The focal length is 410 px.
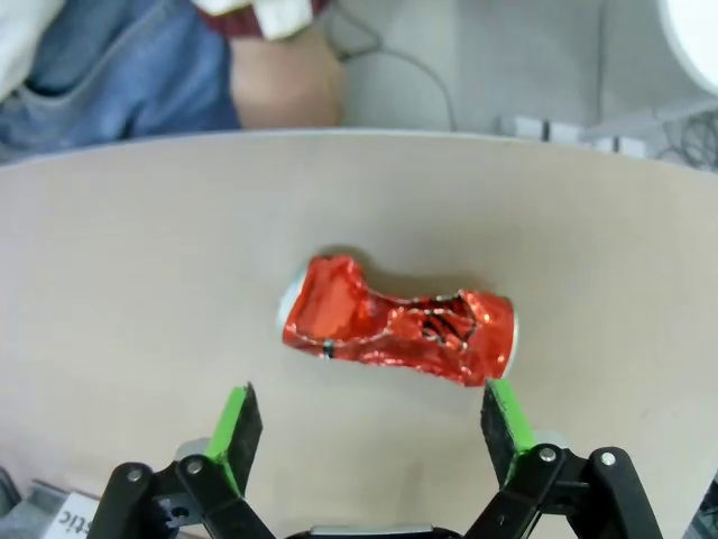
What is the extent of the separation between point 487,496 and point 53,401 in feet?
1.274

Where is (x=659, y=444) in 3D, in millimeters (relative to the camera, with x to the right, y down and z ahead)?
(240, 133, 245)

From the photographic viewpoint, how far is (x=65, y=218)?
0.265 meters

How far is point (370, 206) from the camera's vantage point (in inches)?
9.48

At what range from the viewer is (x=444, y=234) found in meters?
0.239

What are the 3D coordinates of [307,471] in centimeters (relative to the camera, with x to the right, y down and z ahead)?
(-3.8, 14.2, 27.6)

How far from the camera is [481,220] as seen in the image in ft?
0.773

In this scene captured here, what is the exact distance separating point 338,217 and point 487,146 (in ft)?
0.327

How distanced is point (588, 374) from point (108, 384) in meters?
0.364

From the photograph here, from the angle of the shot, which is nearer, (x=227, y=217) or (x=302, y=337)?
(x=302, y=337)

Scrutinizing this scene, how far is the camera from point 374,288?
0.816ft

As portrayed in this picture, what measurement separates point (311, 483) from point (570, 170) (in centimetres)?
28.0

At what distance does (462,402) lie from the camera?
25.5 cm

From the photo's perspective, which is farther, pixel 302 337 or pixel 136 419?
pixel 136 419

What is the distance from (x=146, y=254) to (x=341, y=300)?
0.503ft

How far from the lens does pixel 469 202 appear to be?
0.769 ft

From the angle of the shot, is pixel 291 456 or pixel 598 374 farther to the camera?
pixel 291 456

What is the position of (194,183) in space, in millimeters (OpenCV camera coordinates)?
(-108, -62, 250)

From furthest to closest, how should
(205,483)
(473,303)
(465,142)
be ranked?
(465,142)
(473,303)
(205,483)

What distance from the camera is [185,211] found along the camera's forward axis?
253mm

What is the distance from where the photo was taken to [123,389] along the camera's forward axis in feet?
0.926

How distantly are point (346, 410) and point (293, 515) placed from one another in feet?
0.367

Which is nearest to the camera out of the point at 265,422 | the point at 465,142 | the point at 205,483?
the point at 205,483
